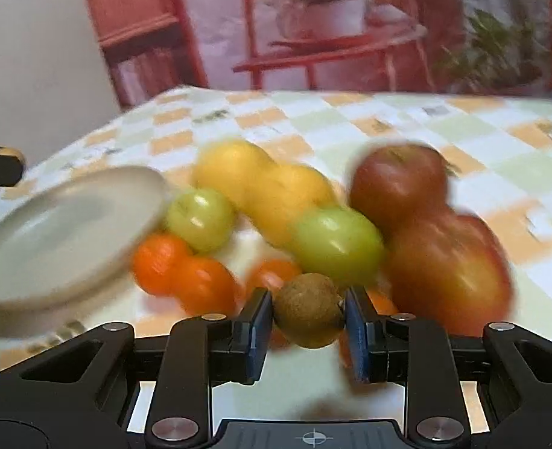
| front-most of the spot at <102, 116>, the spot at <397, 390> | The spot at <397, 390>. |
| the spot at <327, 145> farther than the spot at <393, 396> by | 9.3 inches. |
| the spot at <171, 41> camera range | 35.3 inches. |
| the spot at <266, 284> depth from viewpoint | 8.8 inches. |
